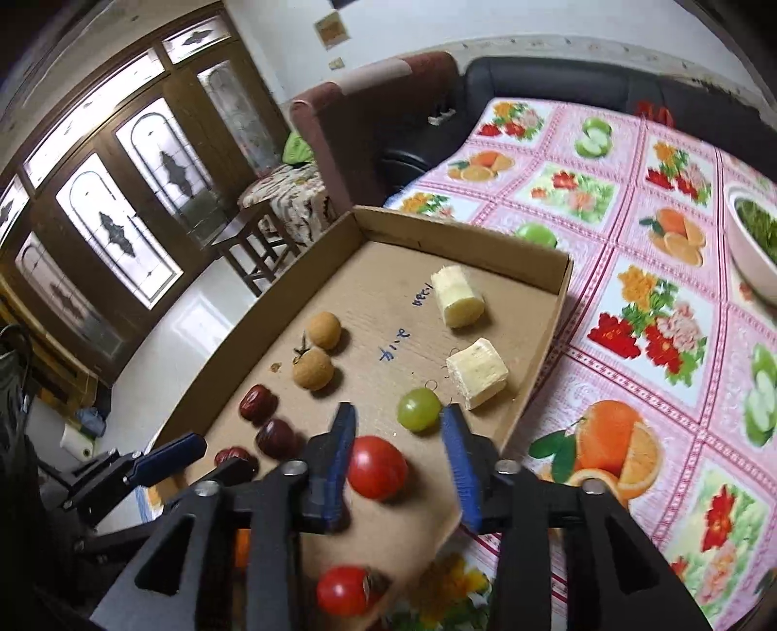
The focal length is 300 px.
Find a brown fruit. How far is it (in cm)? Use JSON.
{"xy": [314, 371], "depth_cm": 19.0}
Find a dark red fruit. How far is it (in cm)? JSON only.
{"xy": [257, 406], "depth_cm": 19.7}
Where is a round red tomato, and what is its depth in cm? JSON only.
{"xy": [379, 467], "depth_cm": 13.7}
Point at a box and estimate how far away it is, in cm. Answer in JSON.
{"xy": [368, 270], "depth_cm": 26.5}
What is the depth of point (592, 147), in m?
0.260
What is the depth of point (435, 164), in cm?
104.3
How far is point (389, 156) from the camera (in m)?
1.129
